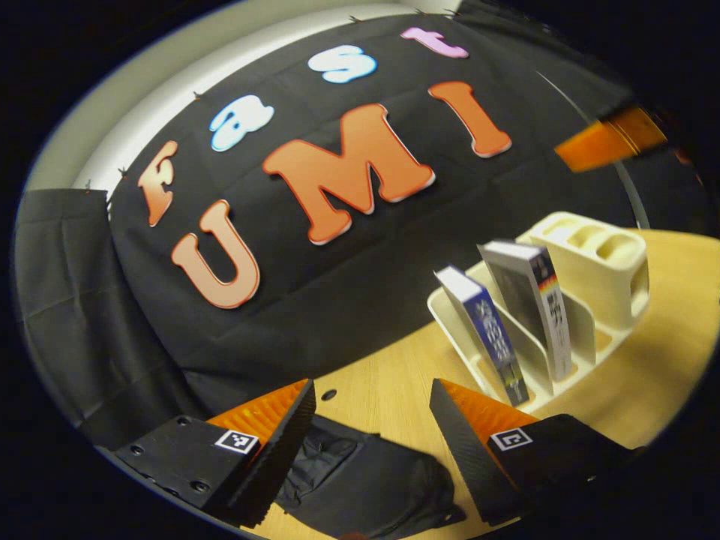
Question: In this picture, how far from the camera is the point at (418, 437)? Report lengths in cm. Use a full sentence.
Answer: The point at (418, 437) is at a depth of 30.2 cm.

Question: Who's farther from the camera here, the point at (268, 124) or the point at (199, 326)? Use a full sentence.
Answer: Of the point at (268, 124) and the point at (199, 326), the more distant from the viewpoint is the point at (199, 326).

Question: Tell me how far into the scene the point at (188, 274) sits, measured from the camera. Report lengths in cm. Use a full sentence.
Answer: The depth of the point at (188, 274) is 64.7 cm.

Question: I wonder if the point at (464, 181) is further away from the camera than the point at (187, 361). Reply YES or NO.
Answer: NO

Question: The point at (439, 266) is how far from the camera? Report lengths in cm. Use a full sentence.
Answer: Seen from the camera, the point at (439, 266) lies at a depth of 64.9 cm.

